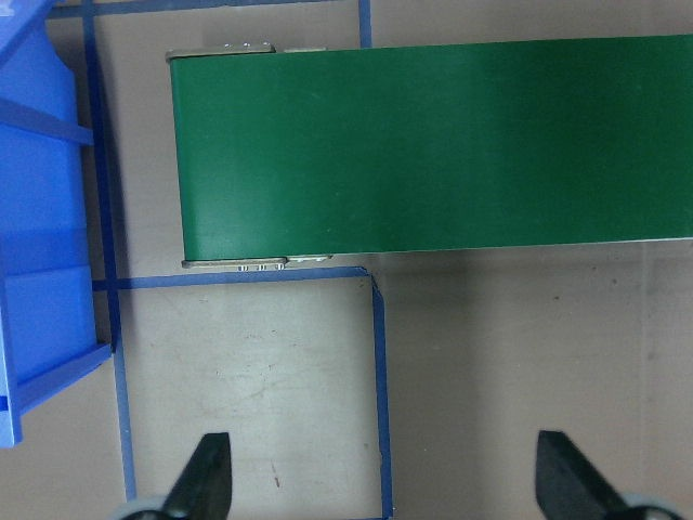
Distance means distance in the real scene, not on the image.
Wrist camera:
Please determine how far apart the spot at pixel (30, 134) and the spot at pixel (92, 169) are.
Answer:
Estimated: 8 cm.
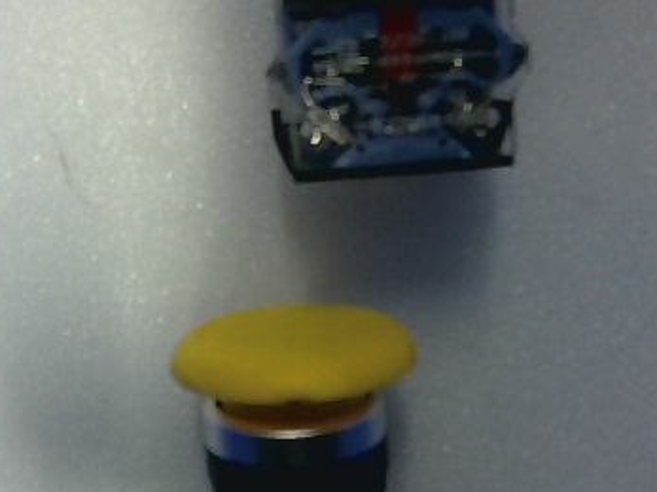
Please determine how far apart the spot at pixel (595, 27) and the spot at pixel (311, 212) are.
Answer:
Estimated: 6 cm.
